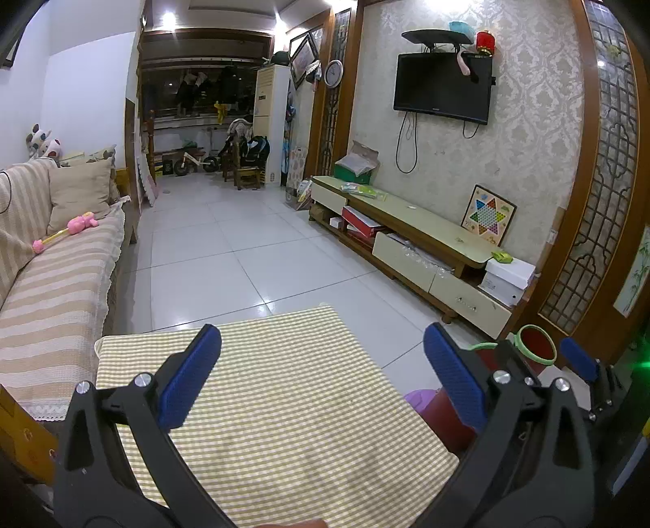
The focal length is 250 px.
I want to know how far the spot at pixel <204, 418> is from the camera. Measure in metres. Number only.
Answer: 0.293
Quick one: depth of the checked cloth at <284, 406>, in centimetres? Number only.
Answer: 34.3
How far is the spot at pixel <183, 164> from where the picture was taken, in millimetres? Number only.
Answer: 3542
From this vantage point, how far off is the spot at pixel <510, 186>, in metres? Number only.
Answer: 1.121
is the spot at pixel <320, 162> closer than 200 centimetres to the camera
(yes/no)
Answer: No
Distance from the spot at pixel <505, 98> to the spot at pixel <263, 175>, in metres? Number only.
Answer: 2.835
